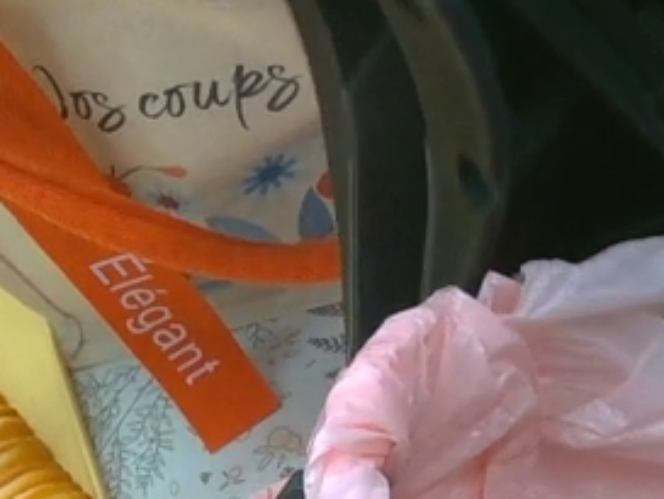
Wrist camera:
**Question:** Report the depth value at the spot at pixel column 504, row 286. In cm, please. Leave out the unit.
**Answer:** 14.9

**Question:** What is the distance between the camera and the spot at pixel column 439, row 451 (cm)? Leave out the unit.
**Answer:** 14.1

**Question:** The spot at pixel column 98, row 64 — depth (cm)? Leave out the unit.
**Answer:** 28.8

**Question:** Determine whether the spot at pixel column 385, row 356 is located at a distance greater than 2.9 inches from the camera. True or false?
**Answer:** true

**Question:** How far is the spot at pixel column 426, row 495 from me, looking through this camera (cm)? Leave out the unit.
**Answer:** 14.2

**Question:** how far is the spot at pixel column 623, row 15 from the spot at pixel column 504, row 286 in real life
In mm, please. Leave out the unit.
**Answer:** 42

